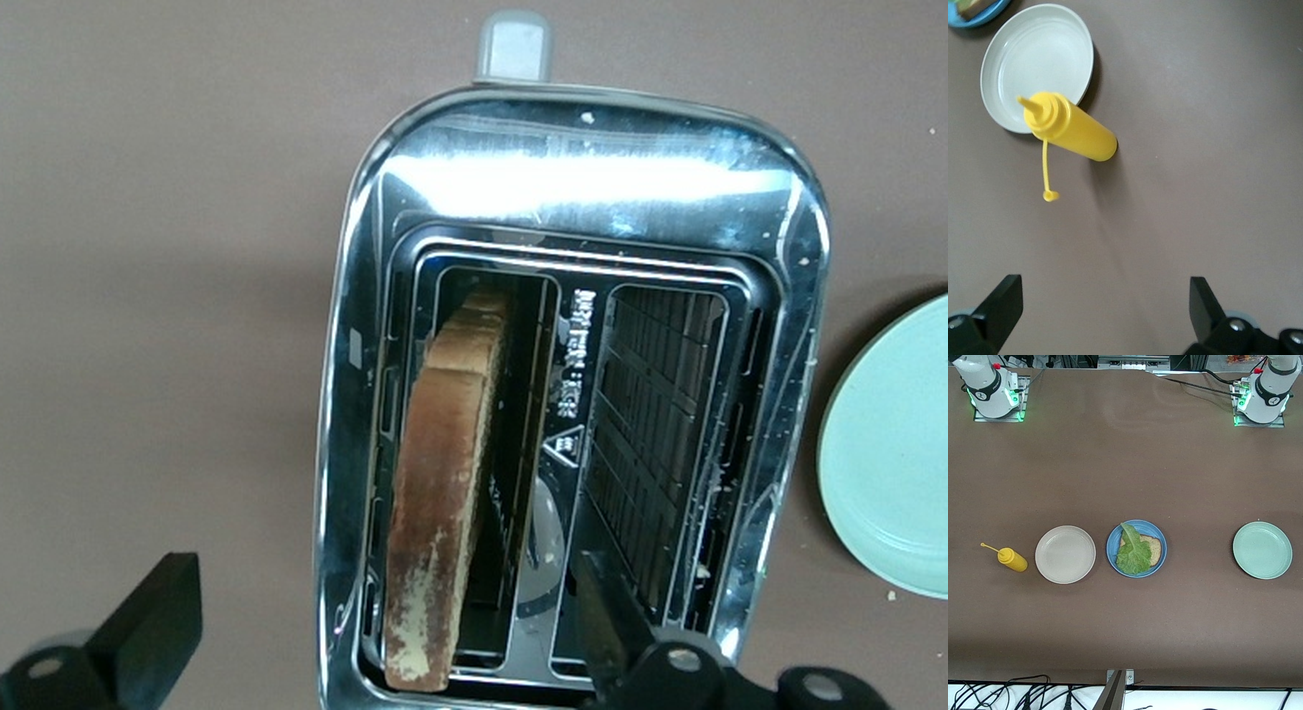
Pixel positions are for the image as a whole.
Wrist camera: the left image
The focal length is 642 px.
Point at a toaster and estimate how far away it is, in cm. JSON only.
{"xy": [377, 334], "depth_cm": 19.4}
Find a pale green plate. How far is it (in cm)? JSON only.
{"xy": [898, 475], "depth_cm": 39.1}
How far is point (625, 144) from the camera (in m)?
0.18
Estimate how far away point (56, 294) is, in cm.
37.9
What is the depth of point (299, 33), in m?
0.35
